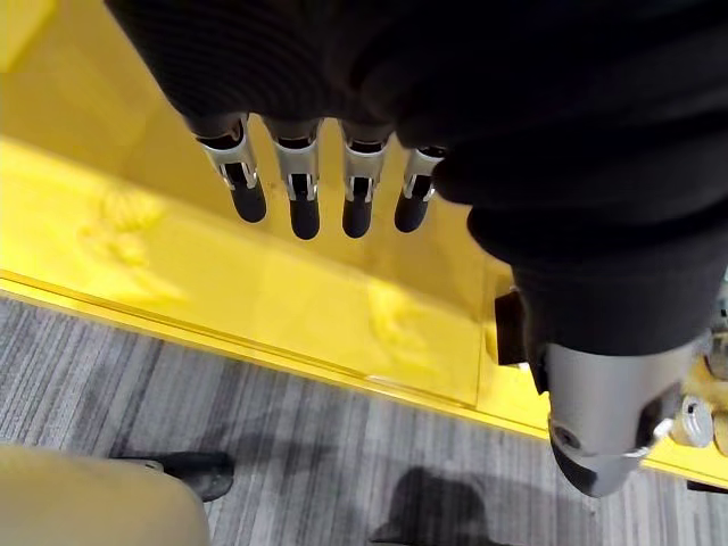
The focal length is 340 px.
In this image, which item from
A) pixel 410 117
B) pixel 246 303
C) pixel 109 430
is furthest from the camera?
pixel 109 430

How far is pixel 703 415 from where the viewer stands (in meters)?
0.588

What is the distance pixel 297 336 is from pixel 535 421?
347mm

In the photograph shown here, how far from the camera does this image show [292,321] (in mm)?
387

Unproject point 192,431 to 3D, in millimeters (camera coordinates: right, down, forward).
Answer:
(-270, 221, 517)

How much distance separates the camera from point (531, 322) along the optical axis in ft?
0.269

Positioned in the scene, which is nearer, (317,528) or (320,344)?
(320,344)

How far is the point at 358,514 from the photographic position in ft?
1.878

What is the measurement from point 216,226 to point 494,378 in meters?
0.400

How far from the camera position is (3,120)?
0.335 m

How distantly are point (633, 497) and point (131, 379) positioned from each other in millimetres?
1094

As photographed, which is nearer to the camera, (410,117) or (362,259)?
(410,117)

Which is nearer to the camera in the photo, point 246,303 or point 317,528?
point 246,303

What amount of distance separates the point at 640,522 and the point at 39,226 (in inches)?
48.73

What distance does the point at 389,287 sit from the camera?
447mm

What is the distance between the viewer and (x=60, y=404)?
0.466 metres

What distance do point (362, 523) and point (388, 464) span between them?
9.8cm

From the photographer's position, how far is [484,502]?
664mm

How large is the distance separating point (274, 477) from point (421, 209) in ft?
1.778

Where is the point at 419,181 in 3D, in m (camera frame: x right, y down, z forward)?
(0.019, -0.041, 0.138)

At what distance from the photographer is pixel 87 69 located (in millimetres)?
379

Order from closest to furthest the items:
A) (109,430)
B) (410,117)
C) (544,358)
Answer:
(410,117), (544,358), (109,430)

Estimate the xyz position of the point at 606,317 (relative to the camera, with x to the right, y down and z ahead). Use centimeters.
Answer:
(4.6, 0.7, 6.7)
